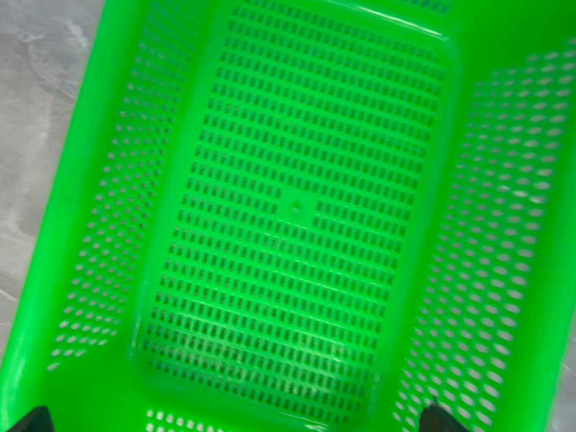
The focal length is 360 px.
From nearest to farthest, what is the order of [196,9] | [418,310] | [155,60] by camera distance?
1. [155,60]
2. [196,9]
3. [418,310]

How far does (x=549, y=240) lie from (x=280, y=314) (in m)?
0.163

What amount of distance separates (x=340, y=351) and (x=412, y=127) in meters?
0.168

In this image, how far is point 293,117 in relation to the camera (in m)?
0.272

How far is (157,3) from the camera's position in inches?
7.31

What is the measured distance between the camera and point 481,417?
20.5cm

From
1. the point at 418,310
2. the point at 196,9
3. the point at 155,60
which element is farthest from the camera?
the point at 418,310

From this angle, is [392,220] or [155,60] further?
[392,220]

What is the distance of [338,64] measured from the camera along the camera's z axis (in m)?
0.284

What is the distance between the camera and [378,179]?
28.2 cm

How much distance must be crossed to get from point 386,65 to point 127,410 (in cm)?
29.6

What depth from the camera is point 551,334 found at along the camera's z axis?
18.7cm

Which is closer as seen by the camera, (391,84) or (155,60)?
(155,60)

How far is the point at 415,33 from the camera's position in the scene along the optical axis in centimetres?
29.0

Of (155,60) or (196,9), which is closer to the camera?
(155,60)

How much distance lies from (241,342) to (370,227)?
126 millimetres

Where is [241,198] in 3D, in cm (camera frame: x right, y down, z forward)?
(-3.6, -1.2, 26.7)

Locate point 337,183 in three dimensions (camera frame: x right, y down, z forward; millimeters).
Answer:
(35, -23, 276)

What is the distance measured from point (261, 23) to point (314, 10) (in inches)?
1.62

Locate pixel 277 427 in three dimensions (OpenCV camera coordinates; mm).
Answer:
(-9, 145, 262)

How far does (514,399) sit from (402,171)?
0.152 m

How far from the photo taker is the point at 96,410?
20.1 cm

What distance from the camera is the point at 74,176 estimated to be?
161mm
